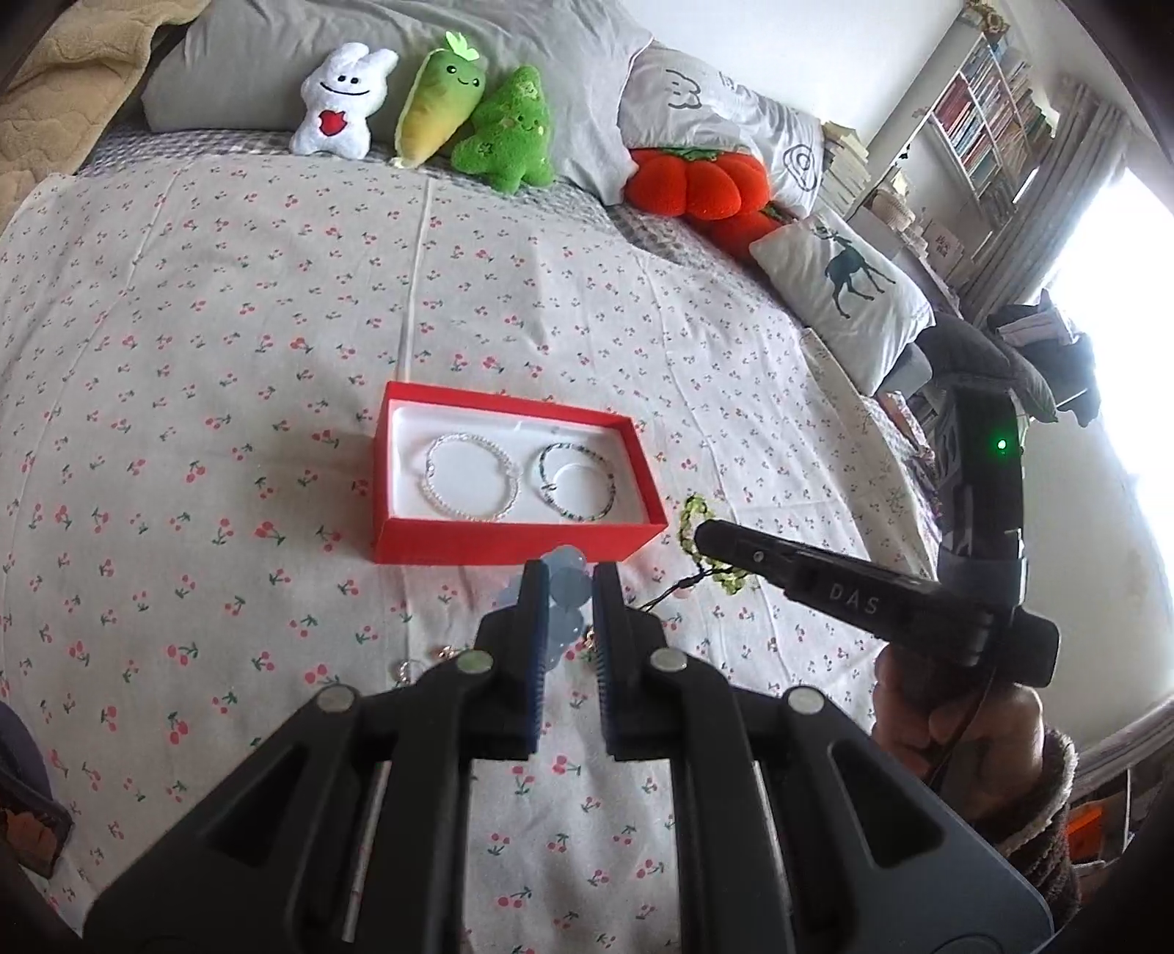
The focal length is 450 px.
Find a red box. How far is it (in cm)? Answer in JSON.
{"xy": [413, 541], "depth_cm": 22.3}
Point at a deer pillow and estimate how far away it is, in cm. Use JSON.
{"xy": [866, 310], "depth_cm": 72.5}
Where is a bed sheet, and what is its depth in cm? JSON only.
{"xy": [205, 326], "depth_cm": 24.8}
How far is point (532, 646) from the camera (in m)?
0.079
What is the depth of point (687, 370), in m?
0.516
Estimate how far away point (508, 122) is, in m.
0.493
